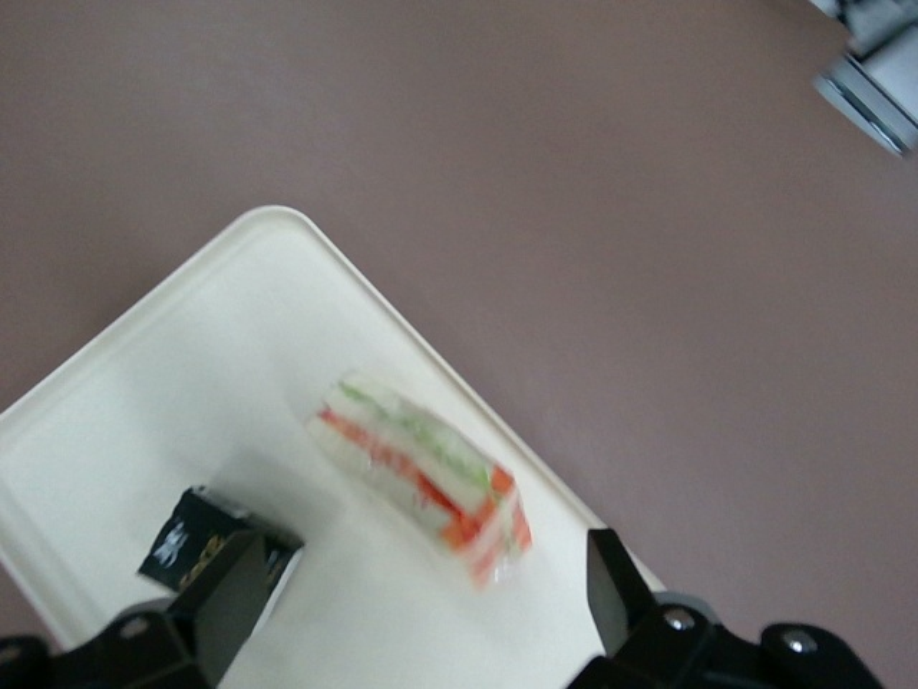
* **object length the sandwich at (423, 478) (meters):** 0.15
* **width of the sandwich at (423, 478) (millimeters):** 46
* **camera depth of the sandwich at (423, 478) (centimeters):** 26
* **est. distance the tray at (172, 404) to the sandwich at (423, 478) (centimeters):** 19
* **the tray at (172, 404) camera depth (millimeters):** 346
